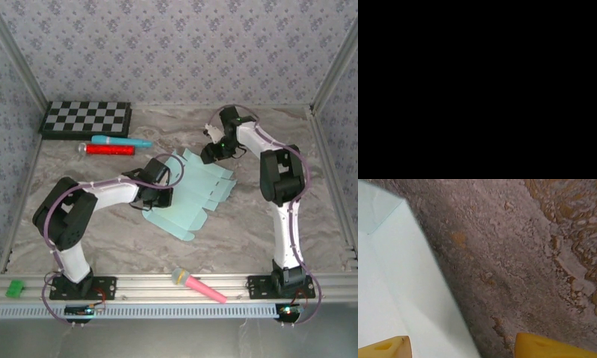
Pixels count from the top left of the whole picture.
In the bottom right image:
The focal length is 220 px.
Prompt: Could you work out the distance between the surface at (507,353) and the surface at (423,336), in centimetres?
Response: about 4.8 centimetres

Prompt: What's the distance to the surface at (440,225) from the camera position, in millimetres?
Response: about 112 millimetres

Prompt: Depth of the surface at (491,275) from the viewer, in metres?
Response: about 0.108 metres

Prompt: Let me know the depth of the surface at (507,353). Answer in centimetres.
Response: about 11.2 centimetres

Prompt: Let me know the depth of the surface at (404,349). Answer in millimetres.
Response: about 84 millimetres

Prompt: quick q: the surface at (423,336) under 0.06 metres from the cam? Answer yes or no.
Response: no

